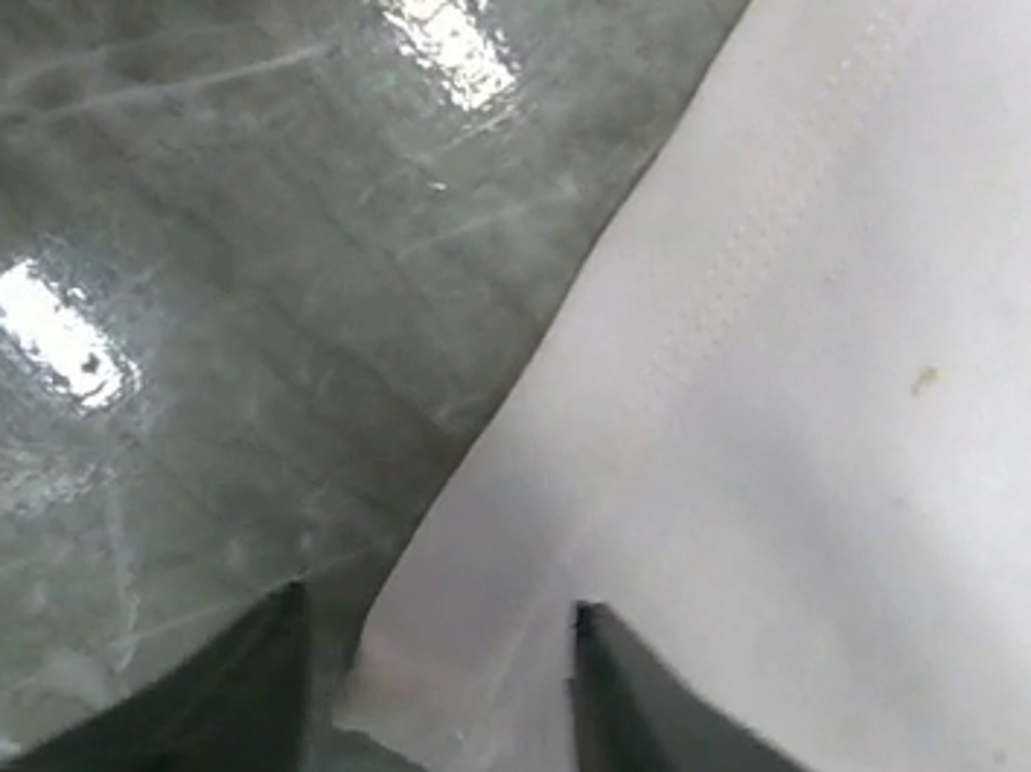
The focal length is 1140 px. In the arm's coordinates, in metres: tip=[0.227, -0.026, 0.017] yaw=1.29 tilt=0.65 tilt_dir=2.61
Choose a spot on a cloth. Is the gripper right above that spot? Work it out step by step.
Cloth: at (968, 406)
Where the gripper would land: (426, 597)
Offset right in the image ≈ 0.077 m
Offset up in the image ≈ 0.026 m
Image right, in the arm's axes = (cos(yaw), sin(yaw)) = (cos(1.29), sin(1.29)) = (0.277, 0.961)
Image up, in the arm's axes = (-sin(yaw), cos(yaw)) = (-0.961, 0.277)
Move = offset right * image right + offset up * image up = 0.077 * (0.277, 0.961) + 0.026 * (-0.961, 0.277) = (-0.004, 0.081) m
Goal = tip + move = (0.227, -0.026) + (-0.004, 0.081) = (0.223, 0.055) m
Distance to move = sqrt((-0.004)^2 + 0.081^2) = 0.081 m
Lined up (within 0.02 m)? 0.081 >= 0.02, so no
